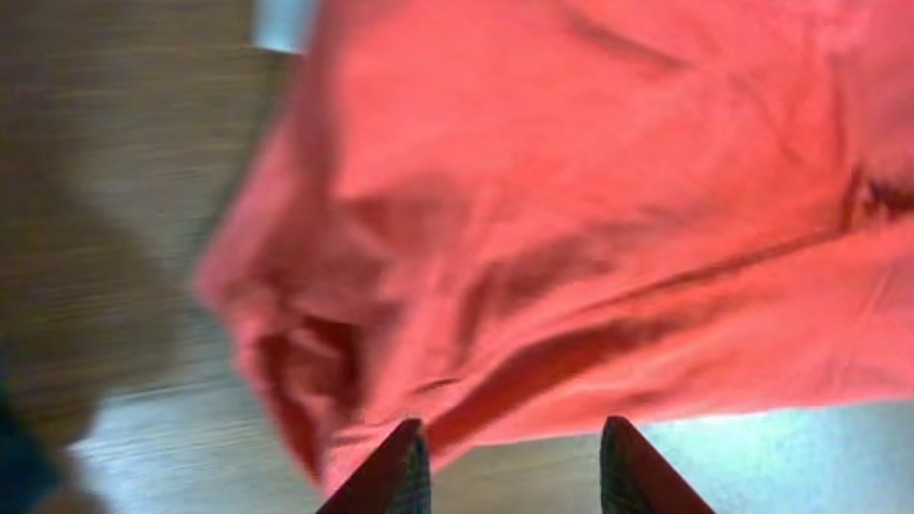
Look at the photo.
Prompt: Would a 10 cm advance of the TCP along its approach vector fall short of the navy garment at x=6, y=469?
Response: No.

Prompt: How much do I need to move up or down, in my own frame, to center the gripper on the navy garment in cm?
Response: 6.8 down

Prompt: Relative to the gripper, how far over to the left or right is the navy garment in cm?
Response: 16.1 left

